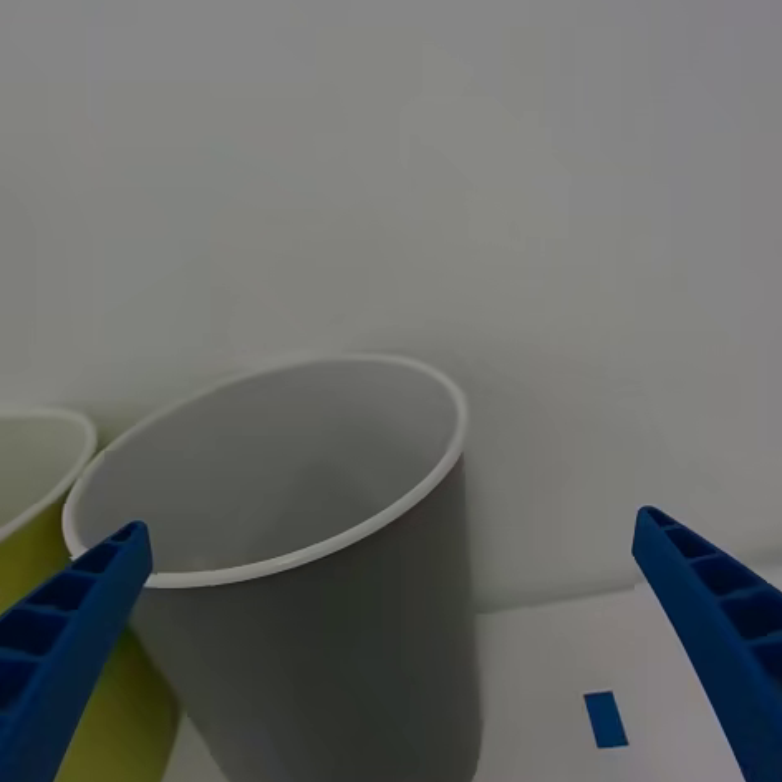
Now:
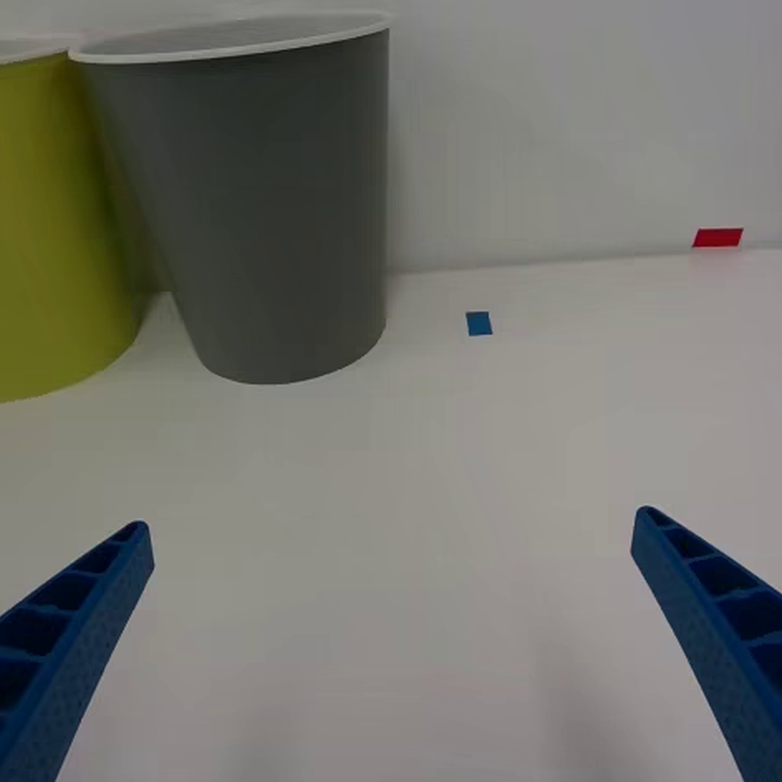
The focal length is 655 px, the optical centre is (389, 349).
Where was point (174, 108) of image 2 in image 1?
[198, 622]
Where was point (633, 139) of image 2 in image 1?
[759, 440]
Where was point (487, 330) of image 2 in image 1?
[620, 736]
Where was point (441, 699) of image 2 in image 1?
out of view
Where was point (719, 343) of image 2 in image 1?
out of view
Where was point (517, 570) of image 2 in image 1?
out of view
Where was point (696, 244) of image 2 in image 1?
out of view
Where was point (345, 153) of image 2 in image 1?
[424, 608]
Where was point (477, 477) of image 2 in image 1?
out of view
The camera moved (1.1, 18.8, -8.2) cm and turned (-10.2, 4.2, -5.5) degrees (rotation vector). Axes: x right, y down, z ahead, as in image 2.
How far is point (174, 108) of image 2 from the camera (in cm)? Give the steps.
Match in image 1: (198, 622)
Lens distortion: small
Corrected for the turn = (198, 622) rotated by (10.2, -4.2, 5.5) degrees = (137, 478)
Parallax in y = 478 - 108 = 370 px
Pixels from centre = 478 - 349 = 129 px
Depth = (focal length * move down - pixels from centre * move ahead) / parallax = (655 * 18.8 - 129 * (-8.2)) / 370 = (12314 - (-1057.8)) / 370 = 13371.8 / 370 = 36.1 cm
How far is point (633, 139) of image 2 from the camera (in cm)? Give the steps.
Match in image 1: (759, 440)
Lens distortion: small
Corrected for the turn = (759, 440) rotated by (10.2, -4.2, 5.5) degrees = (690, 353)
Parallax in y = 353 - 139 = 214 px
Pixels from centre = 353 - 349 = 4 px
Depth = (focal length * move down - pixels from centre * move ahead) / parallax = (655 * 18.8 - 4 * (-8.2)) / 214 = (12314 - (-32.8)) / 214 = 12346.8 / 214 = 57.7 cm
